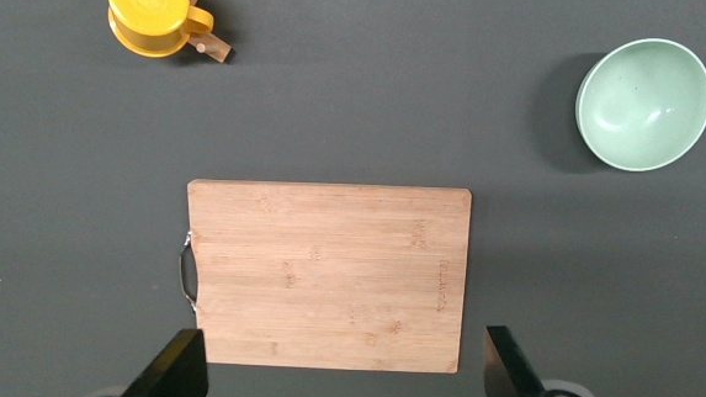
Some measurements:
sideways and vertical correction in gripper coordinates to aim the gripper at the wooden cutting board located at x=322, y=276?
Left 5.7 centimeters, down 9.3 centimeters.

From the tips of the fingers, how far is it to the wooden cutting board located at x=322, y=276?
Approximately 42.2 centimeters.

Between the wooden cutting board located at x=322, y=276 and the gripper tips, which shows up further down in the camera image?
The gripper tips.

